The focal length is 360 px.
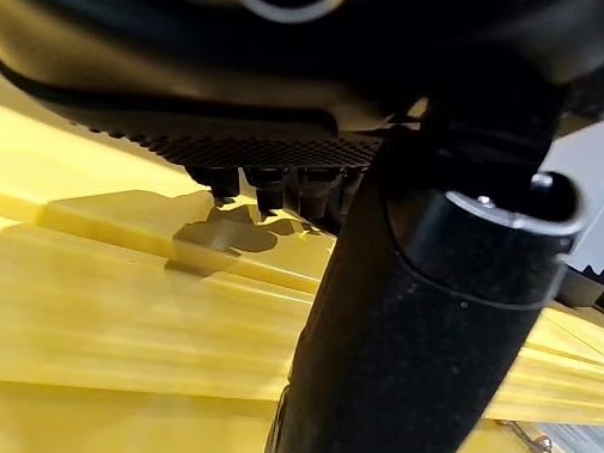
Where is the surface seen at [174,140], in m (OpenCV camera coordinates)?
(-0.026, -0.018, 0.075)

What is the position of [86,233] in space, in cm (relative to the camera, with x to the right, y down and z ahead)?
(-7.4, 0.3, 12.6)

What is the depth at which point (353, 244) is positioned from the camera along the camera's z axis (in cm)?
6.9

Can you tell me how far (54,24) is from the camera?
5.1 centimetres

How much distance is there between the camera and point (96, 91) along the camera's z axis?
62 millimetres

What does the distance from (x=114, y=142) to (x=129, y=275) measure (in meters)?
0.101

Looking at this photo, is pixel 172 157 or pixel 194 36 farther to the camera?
pixel 172 157

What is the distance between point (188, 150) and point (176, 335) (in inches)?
2.88

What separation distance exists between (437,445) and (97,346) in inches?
4.19

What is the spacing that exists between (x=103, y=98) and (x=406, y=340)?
69 millimetres

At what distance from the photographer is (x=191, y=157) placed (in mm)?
84

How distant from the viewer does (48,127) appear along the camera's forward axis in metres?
0.174

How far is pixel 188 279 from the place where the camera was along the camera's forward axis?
0.124 m

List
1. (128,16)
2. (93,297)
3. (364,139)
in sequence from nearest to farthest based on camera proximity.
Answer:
(128,16) → (364,139) → (93,297)

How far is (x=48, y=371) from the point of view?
0.119 metres

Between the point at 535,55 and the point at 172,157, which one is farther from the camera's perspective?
the point at 172,157

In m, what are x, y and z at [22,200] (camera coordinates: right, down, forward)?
(-0.090, -0.008, 0.118)

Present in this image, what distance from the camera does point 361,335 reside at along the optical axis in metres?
0.071

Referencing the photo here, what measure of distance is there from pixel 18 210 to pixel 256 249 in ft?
0.268

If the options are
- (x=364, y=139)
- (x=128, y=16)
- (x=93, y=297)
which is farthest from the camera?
(x=93, y=297)

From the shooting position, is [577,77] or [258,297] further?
[258,297]

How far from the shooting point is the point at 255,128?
0.069 m

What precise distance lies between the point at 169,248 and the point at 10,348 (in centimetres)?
5.6
